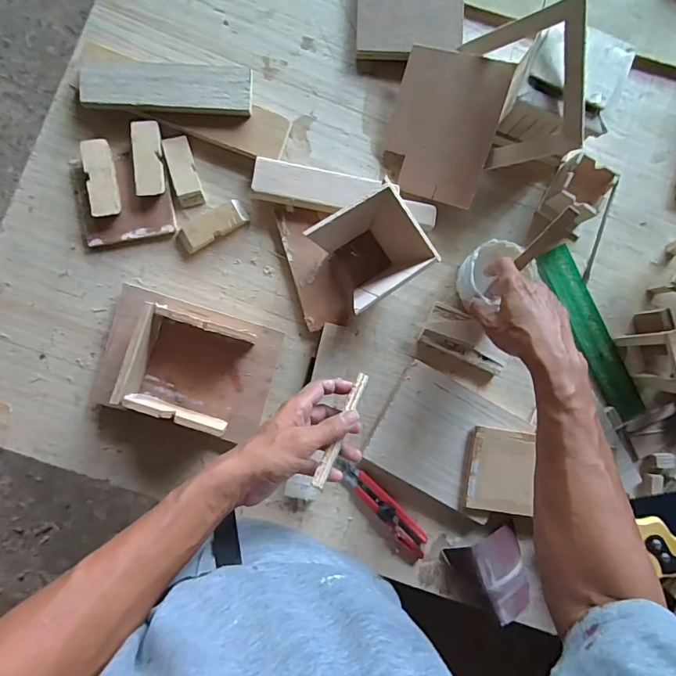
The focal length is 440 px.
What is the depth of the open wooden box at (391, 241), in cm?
53.0
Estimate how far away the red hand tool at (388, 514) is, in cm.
55.5
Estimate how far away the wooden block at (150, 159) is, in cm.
53.9
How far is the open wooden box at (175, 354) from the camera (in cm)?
51.2
